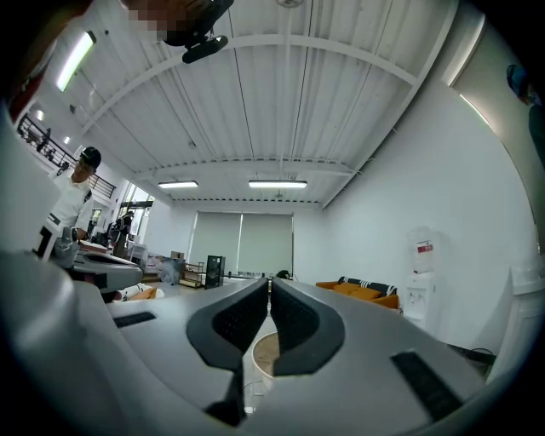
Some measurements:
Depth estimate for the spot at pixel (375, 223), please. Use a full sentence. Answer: The camera sees the spot at pixel (375, 223) at a depth of 1.74 meters.
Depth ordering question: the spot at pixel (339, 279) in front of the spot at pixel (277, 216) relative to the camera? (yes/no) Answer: yes
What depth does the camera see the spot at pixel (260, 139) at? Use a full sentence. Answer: From the lens, the spot at pixel (260, 139) is about 1.87 meters away.
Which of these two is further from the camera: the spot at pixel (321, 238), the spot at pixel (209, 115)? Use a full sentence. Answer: Between the spot at pixel (209, 115) and the spot at pixel (321, 238), the one that lies farther from the camera is the spot at pixel (321, 238).
